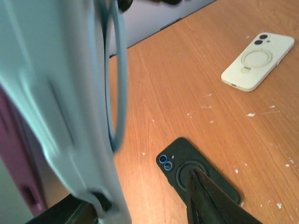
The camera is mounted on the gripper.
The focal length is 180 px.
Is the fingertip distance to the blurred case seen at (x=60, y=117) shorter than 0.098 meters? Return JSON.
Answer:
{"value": true}
